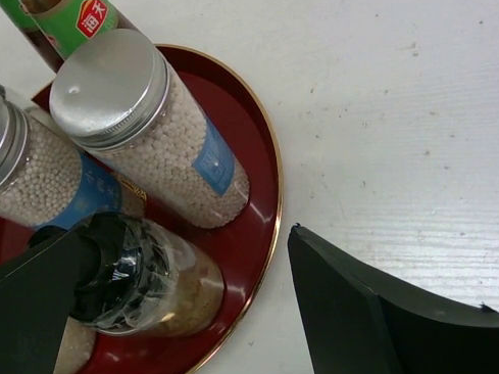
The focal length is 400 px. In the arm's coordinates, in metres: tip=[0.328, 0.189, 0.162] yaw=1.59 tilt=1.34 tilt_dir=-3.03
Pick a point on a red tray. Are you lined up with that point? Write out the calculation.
Red tray: pixel (130, 371)
Spot straight below the gripper: (274, 300)
Offset right in the picture ≈ -0.107 m
Offset up in the picture ≈ -0.042 m
Picture right, in the arm's axes = (cos(yaw), sin(yaw)) = (cos(1.59), sin(1.59)) = (-0.019, 1.000)
Picture up, in the arm's axes = (-sin(yaw), cos(yaw)) = (-1.000, -0.019)
Move = offset right × picture right + offset up × picture up = -0.107 × (-0.019, 1.000) + (-0.042) × (-1.000, -0.019) = (0.044, -0.106) m
Goal = tip + move = (0.328, 0.189) + (0.044, -0.106) = (0.372, 0.083) m
Distance to move = √(0.044² + (-0.106)²) = 0.115 m
Lined up (within 0.02 m)? 0.115 ≥ 0.02, so no
